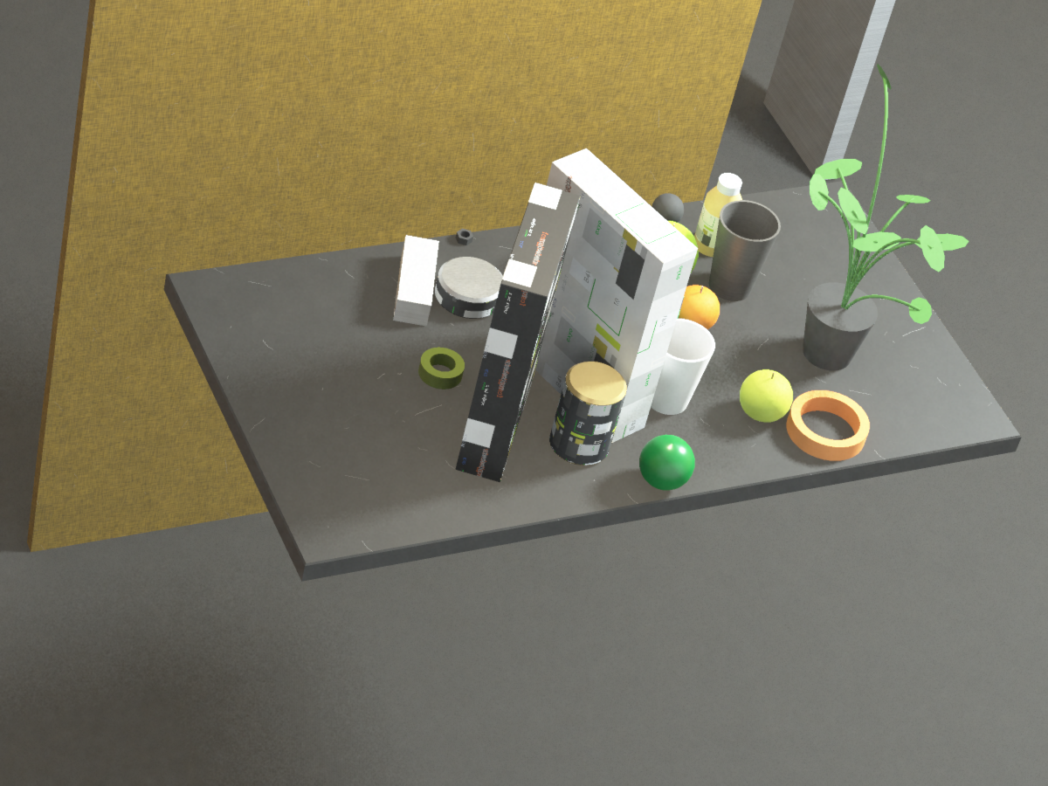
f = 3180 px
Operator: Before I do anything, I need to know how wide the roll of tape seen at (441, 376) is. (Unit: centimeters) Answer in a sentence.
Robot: The roll of tape seen at (441, 376) is approximately 5 cm in width.
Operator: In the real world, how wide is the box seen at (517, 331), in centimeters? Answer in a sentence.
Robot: A grasp on the box seen at (517, 331) requires a jaw opening of about 6 cm.
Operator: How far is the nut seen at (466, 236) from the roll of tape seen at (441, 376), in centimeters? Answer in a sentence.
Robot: The Euclidean distance from the nut seen at (466, 236) to the roll of tape seen at (441, 376) measures 29 cm.
